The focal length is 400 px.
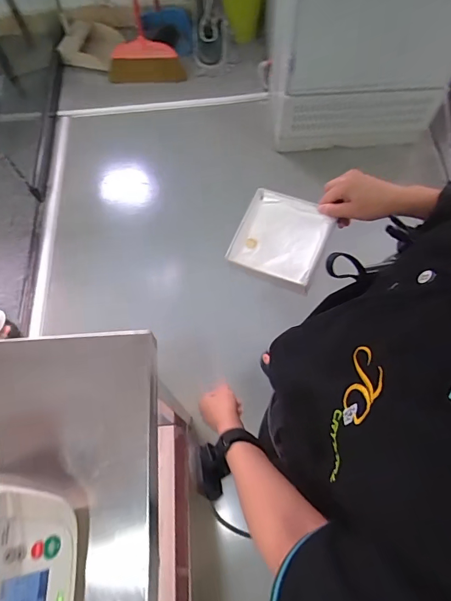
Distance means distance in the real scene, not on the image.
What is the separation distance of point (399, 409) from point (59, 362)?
0.463 metres

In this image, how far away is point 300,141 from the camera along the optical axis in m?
1.592

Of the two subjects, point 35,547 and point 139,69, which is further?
point 139,69

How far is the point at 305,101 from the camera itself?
142.4cm

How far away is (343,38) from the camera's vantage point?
1333 millimetres

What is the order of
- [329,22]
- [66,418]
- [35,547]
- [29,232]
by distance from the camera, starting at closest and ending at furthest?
[35,547], [66,418], [329,22], [29,232]

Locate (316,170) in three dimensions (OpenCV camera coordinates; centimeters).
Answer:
(44.3, -63.0, 196.0)

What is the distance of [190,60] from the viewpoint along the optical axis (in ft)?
6.266

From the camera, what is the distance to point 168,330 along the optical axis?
5.107 feet

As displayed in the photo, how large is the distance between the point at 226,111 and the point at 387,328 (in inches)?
65.60

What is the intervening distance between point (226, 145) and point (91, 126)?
617 mm

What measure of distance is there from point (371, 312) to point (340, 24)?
1.257m

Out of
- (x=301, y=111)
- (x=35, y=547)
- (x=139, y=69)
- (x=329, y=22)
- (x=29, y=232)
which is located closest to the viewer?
(x=35, y=547)

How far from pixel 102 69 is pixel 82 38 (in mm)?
299

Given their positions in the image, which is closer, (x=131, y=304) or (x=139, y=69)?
(x=131, y=304)

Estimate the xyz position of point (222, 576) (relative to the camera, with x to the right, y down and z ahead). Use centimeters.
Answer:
(-0.9, 84.3, 123.5)

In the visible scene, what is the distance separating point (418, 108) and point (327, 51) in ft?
1.490

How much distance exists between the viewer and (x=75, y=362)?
605 mm

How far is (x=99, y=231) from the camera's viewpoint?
1715 millimetres

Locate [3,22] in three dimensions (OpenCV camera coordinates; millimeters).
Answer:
(-986, -1232, 1791)

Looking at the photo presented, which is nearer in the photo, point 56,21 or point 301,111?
point 301,111

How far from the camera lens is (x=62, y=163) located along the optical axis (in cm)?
175.5

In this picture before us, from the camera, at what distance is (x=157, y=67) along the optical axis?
6.104 ft
